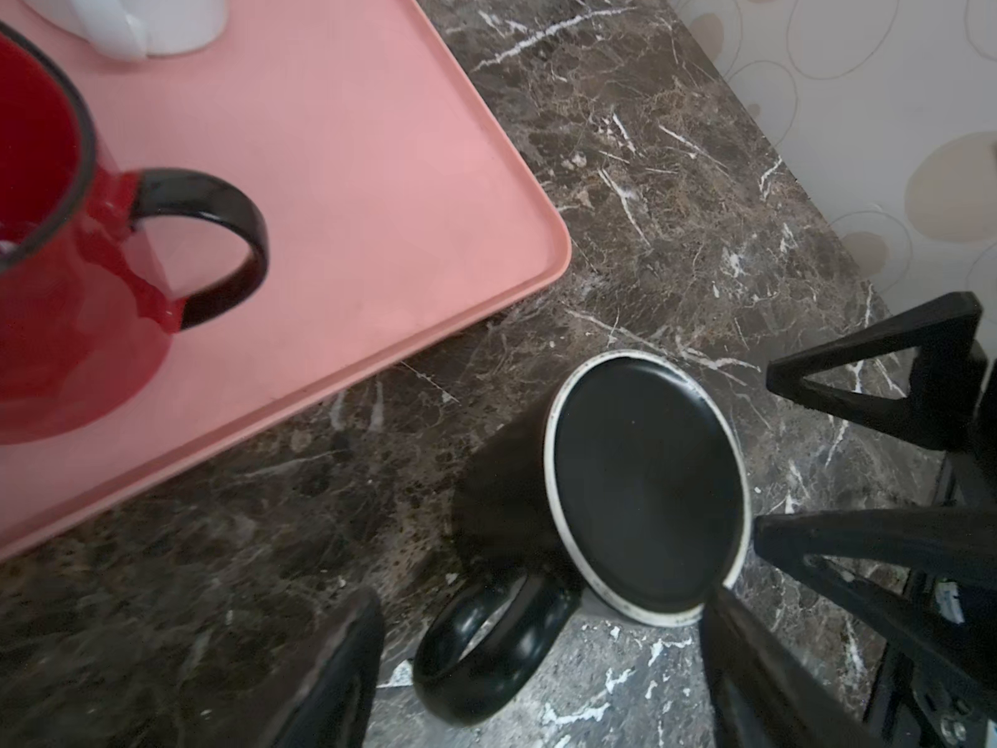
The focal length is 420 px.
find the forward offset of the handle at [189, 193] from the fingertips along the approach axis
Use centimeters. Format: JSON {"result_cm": 6}
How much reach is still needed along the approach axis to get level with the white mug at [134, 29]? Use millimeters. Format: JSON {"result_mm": 160}
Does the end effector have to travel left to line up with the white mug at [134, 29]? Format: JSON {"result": true}
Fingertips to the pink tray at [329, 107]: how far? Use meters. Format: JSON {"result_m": 0.27}
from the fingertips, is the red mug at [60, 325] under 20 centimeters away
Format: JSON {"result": true}
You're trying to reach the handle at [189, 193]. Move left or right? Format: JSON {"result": "left"}
